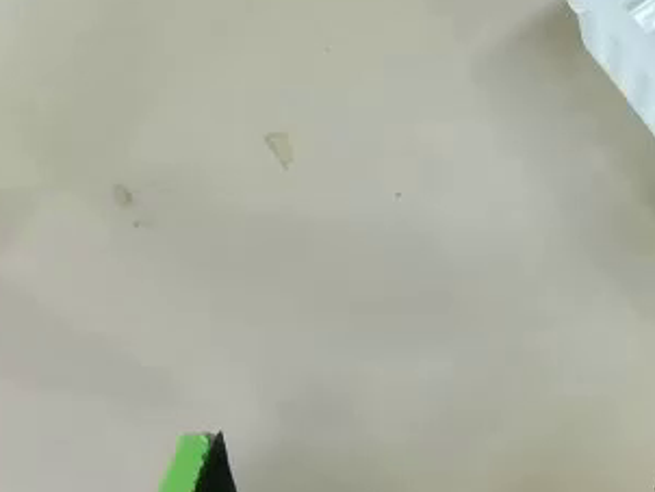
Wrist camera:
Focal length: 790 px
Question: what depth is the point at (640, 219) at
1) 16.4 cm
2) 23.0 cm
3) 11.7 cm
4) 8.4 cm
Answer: 2

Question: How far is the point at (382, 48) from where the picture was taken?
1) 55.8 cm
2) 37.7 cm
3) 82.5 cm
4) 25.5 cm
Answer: 4

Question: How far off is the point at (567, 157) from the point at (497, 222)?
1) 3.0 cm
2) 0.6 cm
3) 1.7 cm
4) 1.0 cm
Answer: 1

